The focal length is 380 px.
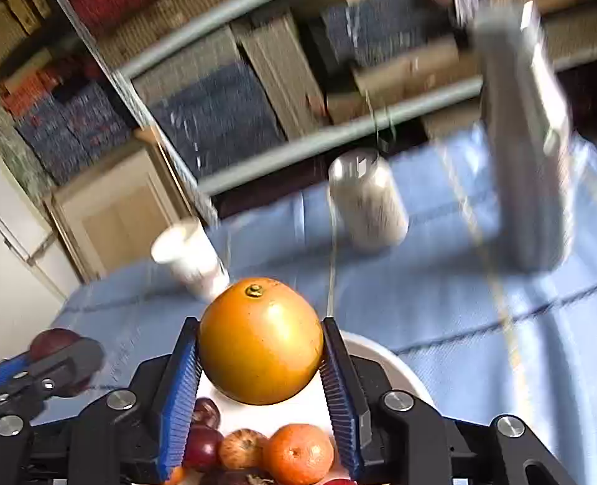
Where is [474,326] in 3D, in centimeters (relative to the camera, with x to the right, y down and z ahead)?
(14.3, 6.8, 28.2)

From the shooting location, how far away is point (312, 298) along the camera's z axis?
0.39 metres

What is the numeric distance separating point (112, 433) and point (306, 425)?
200 mm

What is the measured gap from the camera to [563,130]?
21.0 cm

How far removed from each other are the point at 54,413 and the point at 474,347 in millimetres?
514

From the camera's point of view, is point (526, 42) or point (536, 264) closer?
point (526, 42)

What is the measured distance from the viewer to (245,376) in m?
0.10

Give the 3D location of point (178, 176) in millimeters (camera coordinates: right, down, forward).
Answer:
(-427, -235, 1315)

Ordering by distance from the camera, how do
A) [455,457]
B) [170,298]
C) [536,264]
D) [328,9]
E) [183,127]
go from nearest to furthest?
[455,457] → [536,264] → [170,298] → [328,9] → [183,127]

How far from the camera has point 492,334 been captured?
26.8 centimetres

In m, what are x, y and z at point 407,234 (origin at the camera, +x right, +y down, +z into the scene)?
(0.118, -0.009, 0.401)

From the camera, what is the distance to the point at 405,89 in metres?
1.10

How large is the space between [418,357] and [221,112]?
1.14 meters

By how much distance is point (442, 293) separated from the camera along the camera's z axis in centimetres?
32.2

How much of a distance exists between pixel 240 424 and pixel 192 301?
22.1cm

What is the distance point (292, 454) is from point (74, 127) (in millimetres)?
1541

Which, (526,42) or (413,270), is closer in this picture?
(526,42)

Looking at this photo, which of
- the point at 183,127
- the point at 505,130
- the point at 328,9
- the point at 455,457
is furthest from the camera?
the point at 183,127

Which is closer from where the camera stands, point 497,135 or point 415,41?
point 497,135

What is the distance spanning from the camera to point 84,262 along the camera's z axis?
4.762 ft

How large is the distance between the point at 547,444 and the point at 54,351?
0.30 meters

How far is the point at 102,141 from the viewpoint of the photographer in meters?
1.34

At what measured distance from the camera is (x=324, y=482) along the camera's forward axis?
0.23m
